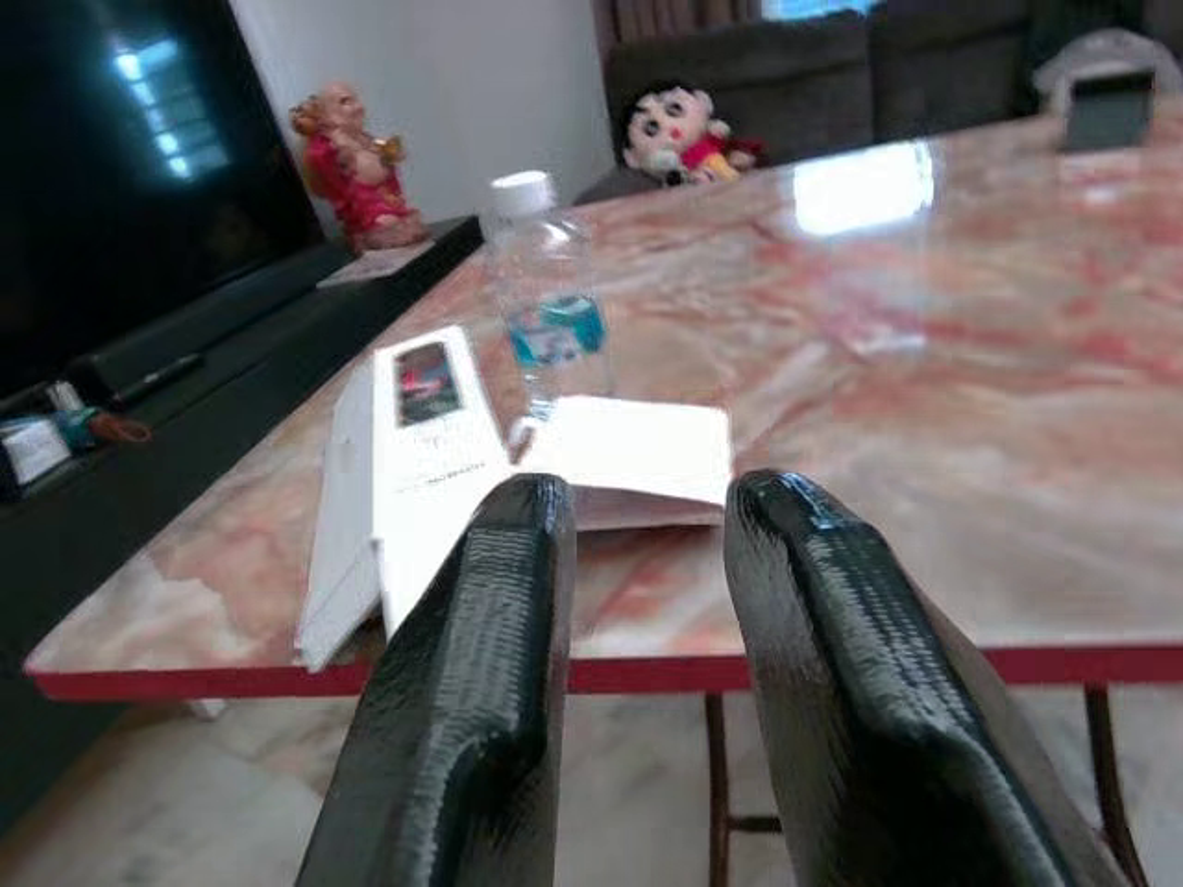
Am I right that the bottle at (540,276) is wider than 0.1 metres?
no
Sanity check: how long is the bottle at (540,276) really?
11.5 centimetres
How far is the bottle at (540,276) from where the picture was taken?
38.6 centimetres
